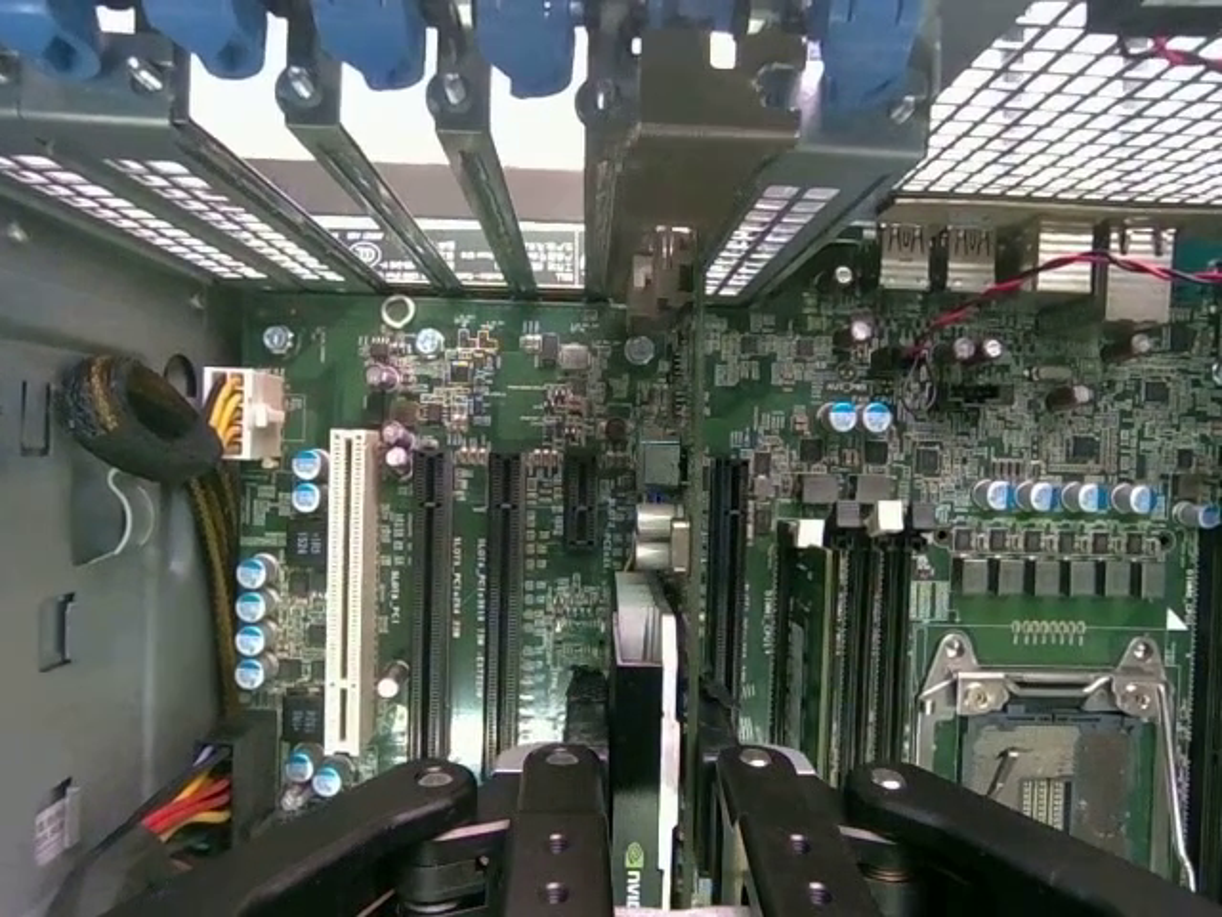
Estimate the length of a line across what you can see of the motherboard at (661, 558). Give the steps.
True span ≈ 27.7 cm
Endpoints: (242, 539), (1209, 583)
Span in pixels = √((1209 − 242)² + (583 − 539)²) = 968 px
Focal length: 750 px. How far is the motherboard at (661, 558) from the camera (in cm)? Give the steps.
Depth = focal length × true span ÷ span in pixels = 750 × 27.7 ÷ 968 = 21.5 cm
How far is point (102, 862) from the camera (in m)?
0.153
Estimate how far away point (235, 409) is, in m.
0.183
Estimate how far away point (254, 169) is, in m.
0.119
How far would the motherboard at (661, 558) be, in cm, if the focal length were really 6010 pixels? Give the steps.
Depth = focal length × true span ÷ span in pixels = 6010 × 27.7 ÷ 968 = 172.0 cm
